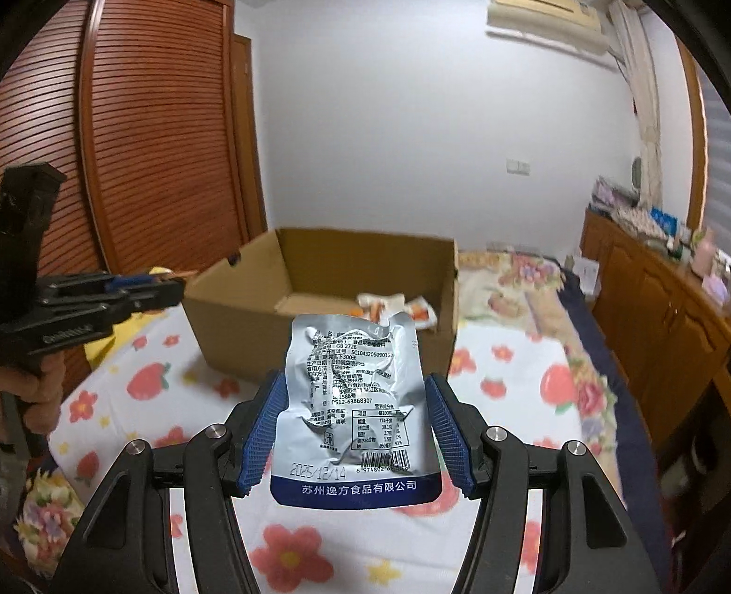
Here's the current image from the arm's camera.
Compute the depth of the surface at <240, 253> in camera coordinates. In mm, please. The surface at <240, 253> sits about 391 mm away.
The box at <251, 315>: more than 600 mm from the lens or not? No.
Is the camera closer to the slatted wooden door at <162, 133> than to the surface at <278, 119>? Yes.
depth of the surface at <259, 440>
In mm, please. That's 75 mm.
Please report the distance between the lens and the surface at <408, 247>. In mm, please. It's 428 mm away.
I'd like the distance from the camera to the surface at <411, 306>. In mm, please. Approximately 438 mm.
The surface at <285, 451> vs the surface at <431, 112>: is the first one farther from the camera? No.
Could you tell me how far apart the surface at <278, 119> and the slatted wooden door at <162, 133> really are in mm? Around 1418 mm.
